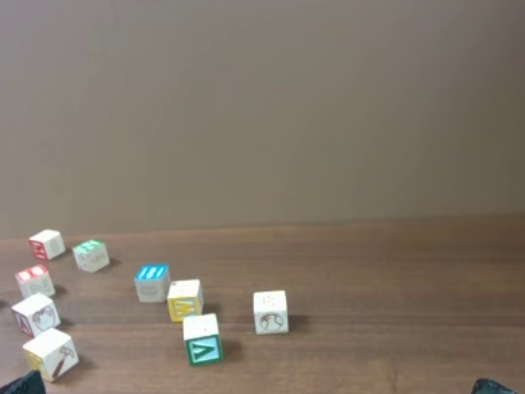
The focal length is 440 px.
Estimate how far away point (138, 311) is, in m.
0.461
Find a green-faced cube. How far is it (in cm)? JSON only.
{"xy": [201, 339], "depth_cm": 36.9}
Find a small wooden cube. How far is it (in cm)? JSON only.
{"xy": [51, 354], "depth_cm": 36.8}
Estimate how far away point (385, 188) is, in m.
0.594
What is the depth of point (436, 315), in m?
0.409
